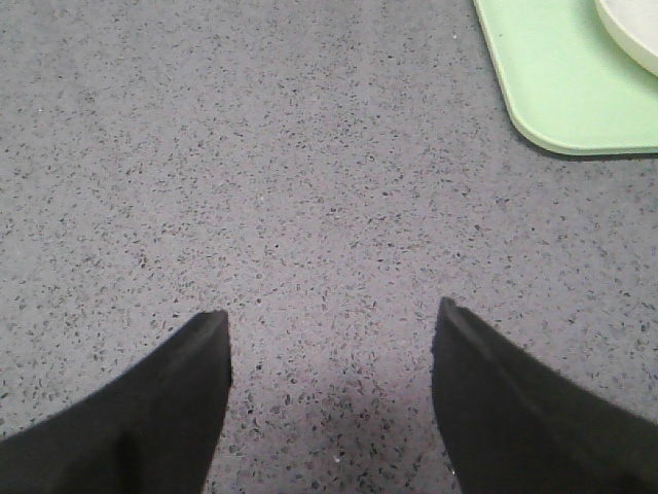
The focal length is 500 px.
Could you estimate how far the spot at pixel (593, 442) is from the camera? Use inches. Tell me briefly.
Answer: Looks like 2.5 in.
Depth reading at the spot at pixel (365, 22)? Use inches. Tell me briefly.
Answer: It's roughly 14.6 in from the lens.
What's the camera's distance to the spot at pixel (472, 344)? Use inches. Tell me briefly.
Answer: About 3.8 in from the camera.
Camera distance of the spot at pixel (155, 176)? Use inches. Tell me briefly.
Answer: Looks like 11.5 in.
How far is the spot at pixel (286, 249) from me, looking through this camera? Use inches. Tell me briefly.
Answer: I'd estimate 10.4 in.
Out of the spot at pixel (318, 116) and the spot at pixel (655, 453), which one is the farther away? Tell me briefly.
Answer: I think the spot at pixel (318, 116).
How far is the spot at pixel (655, 453) to the spot at pixel (472, 344)? Use inches. Tell me briefly.
Answer: ~1.4 in
